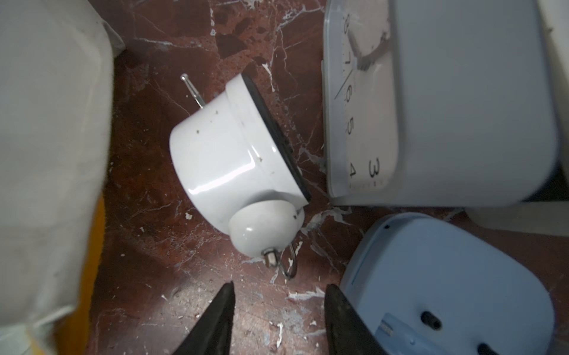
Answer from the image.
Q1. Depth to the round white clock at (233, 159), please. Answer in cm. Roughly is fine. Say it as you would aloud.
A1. nine centimetres

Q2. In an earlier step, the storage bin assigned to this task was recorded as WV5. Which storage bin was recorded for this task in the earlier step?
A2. The recorded storage bin was WV5.

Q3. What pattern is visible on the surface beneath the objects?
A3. Pale, marble-like veins

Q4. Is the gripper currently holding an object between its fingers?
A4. No, it is empty.

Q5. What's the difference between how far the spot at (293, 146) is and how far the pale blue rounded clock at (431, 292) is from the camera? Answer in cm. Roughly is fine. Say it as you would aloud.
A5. six centimetres

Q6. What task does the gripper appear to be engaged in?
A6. The gripper appears to be approaching a group of objects to pick one up.

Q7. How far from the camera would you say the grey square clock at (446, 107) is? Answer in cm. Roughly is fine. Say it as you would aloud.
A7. six centimetres

